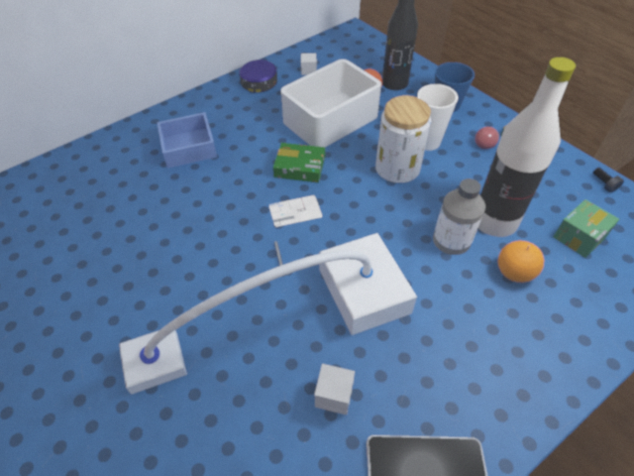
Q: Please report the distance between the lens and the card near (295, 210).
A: approx. 89.3 centimetres
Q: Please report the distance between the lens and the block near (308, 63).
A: approx. 113.1 centimetres
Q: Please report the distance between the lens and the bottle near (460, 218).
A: approx. 76.4 centimetres
